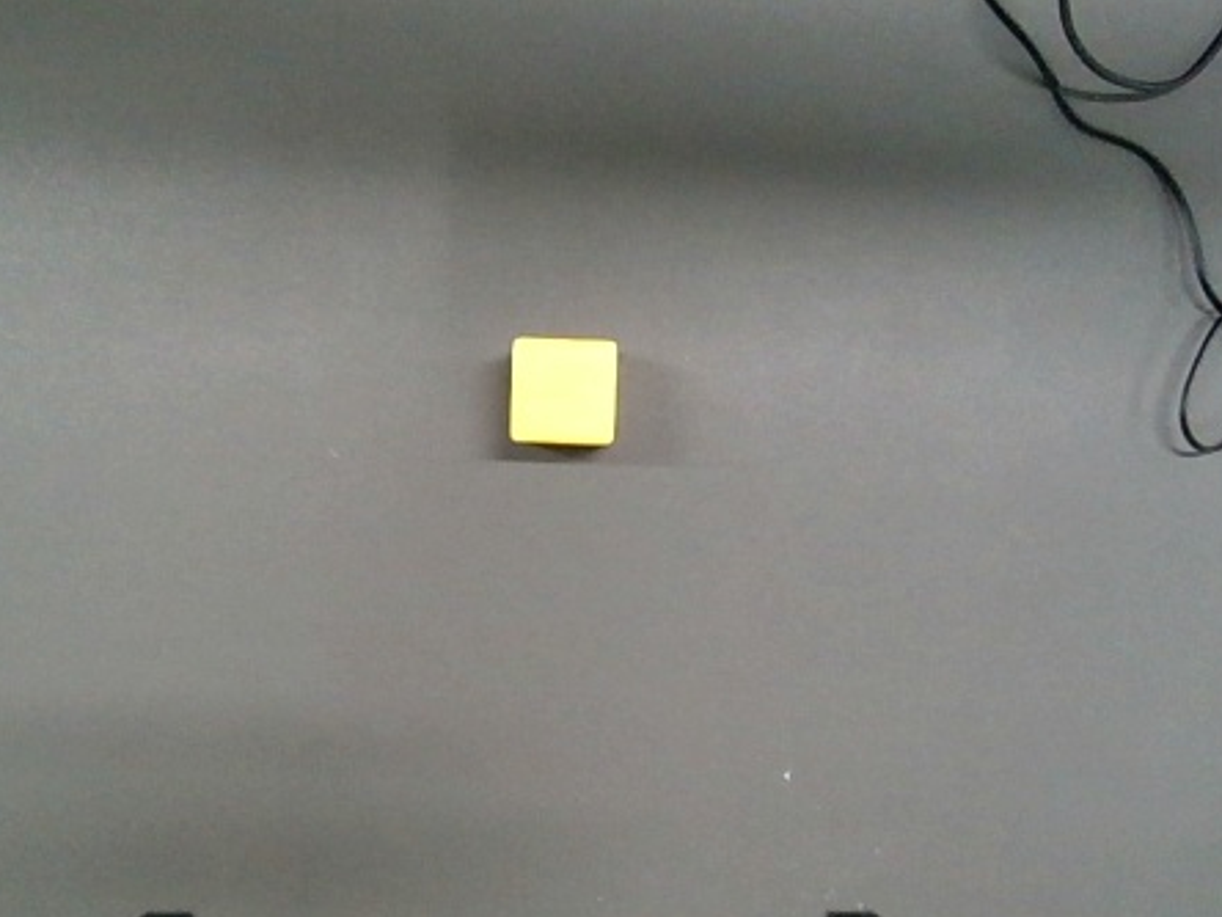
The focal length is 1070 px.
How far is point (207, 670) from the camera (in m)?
0.587
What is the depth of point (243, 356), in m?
0.565
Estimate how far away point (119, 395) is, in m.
0.570
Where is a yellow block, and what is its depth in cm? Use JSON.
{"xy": [562, 378], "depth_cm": 51.8}
